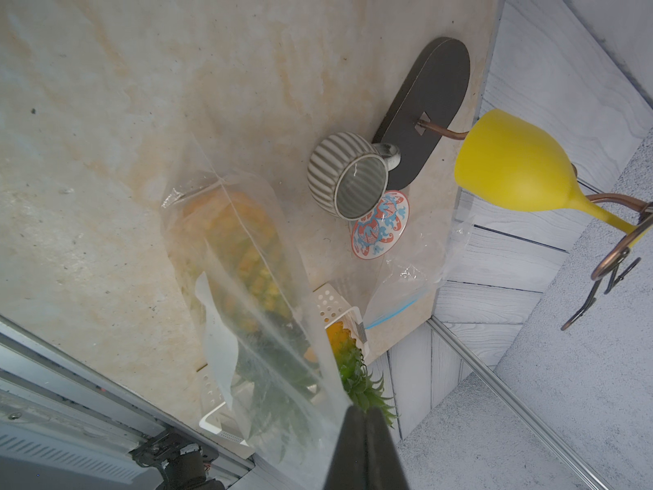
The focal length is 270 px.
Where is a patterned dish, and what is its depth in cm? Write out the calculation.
Location: (378, 230)
Opposite edges: (354, 253), (407, 200)
Size in pixels = √((407 − 354)² + (253 − 200)²) = 75 px
Actual size ≈ 12.5 cm
Depth = focal length × actual size / size in pixels = 270 × 12.5 / 75 = 45.0 cm
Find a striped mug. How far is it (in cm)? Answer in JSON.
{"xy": [351, 164], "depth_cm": 31.9}
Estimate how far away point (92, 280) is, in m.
0.297
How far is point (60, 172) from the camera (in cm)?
23.8
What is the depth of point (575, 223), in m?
0.501
